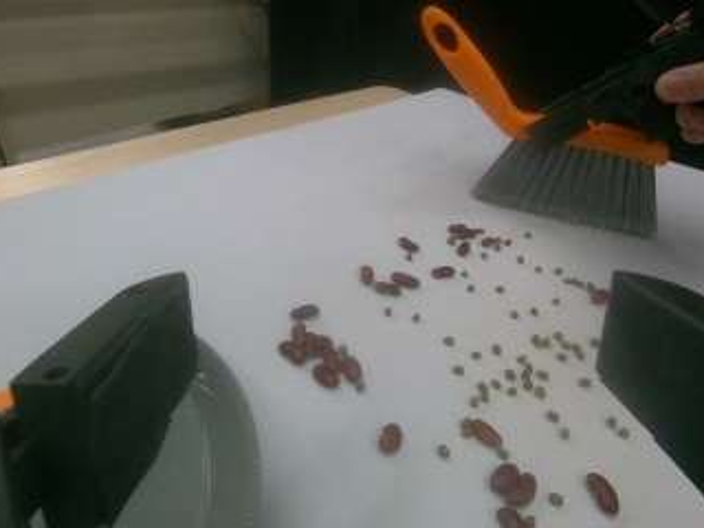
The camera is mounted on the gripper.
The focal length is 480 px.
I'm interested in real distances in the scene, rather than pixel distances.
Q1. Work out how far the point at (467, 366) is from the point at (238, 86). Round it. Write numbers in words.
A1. one hundred sixty-seven centimetres

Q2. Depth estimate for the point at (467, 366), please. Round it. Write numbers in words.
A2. twenty-five centimetres

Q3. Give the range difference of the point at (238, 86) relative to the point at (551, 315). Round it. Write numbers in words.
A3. one hundred forty-one centimetres

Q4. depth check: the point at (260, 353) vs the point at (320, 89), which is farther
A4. the point at (320, 89)

